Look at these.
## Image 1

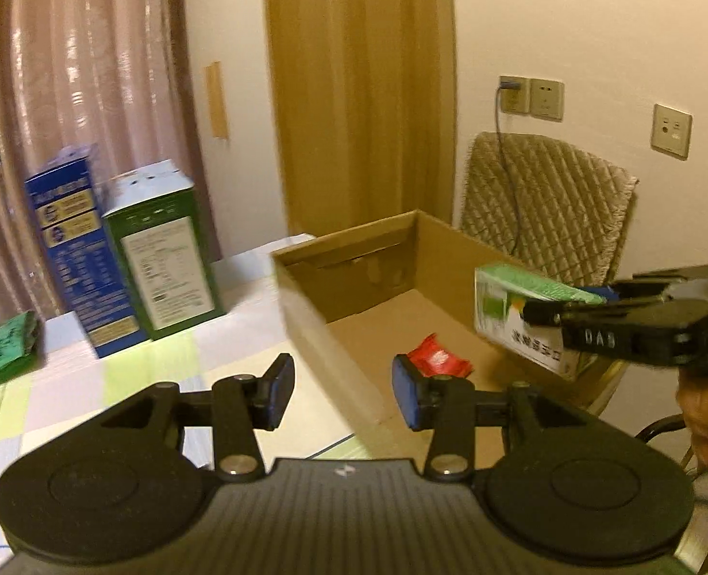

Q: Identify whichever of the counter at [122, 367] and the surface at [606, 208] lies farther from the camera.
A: The surface at [606, 208].
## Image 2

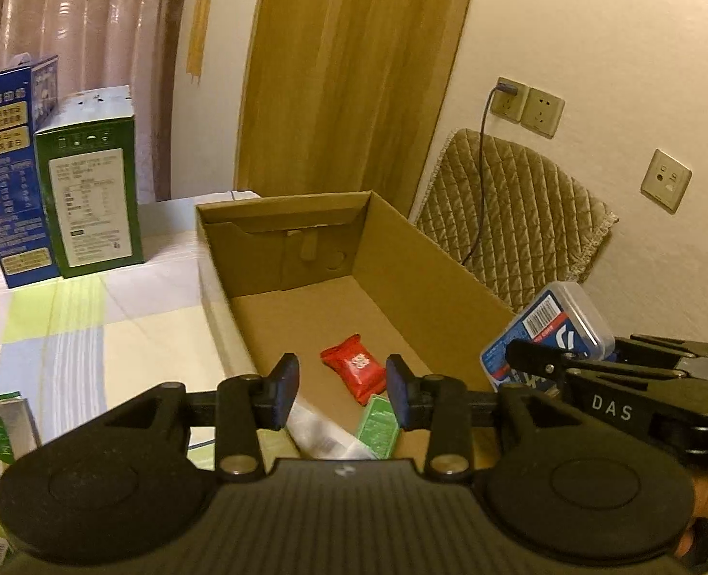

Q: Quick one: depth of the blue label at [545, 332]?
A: 0.186 meters.
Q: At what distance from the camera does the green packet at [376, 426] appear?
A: 0.266 meters.
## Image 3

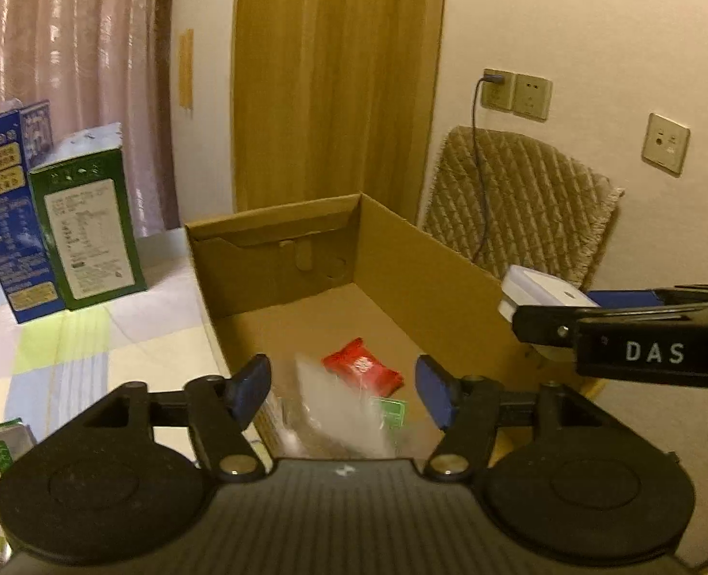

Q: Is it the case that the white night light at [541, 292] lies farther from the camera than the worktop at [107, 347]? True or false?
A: False.
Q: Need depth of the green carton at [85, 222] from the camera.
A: 0.344 meters.
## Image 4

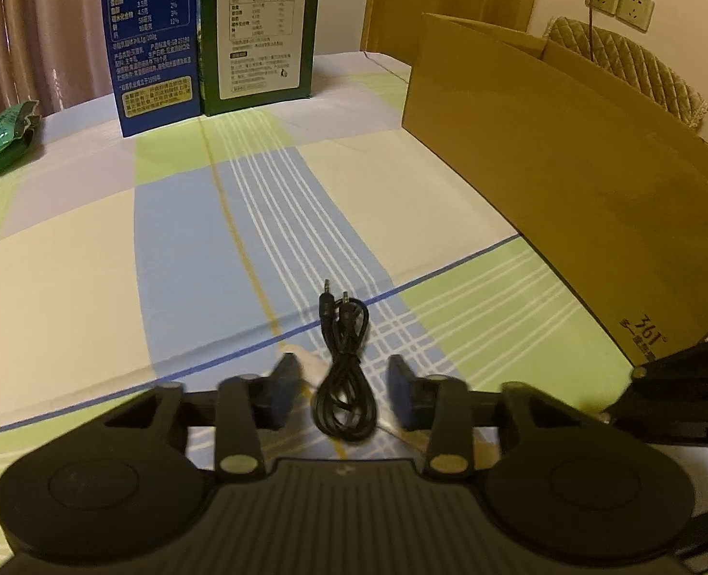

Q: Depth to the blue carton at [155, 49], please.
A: 0.247 meters.
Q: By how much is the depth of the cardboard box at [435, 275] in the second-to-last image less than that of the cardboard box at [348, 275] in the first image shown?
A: 0.121 meters.
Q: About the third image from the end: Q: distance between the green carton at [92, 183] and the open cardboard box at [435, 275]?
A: 0.404 meters.
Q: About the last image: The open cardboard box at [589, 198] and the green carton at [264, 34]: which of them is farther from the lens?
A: The green carton.
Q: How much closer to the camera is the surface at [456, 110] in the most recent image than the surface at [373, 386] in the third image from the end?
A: 0.074 meters.
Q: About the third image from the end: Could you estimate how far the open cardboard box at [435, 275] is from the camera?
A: 0.364 meters.
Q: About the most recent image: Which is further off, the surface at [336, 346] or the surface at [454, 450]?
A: The surface at [336, 346].
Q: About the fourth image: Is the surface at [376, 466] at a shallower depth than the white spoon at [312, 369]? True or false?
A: True.
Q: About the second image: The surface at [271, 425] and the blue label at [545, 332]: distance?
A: 0.162 meters.
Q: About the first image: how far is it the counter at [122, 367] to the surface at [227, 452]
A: 0.470 meters.
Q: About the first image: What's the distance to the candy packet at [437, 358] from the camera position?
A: 0.397 meters.
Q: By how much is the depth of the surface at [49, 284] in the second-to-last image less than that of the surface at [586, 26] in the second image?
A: 0.107 meters.
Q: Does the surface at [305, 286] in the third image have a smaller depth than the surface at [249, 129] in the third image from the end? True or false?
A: True.
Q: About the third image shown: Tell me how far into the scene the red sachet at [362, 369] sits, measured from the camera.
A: 0.340 meters.
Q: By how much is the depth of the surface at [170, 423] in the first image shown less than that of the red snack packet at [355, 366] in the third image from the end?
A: 0.280 meters.
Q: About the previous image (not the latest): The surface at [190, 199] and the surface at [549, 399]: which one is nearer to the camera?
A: The surface at [549, 399].
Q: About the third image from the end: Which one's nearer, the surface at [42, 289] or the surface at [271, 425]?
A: The surface at [271, 425].
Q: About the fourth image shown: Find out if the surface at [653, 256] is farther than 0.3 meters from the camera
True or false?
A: False.
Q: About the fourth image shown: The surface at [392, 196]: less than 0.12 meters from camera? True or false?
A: False.
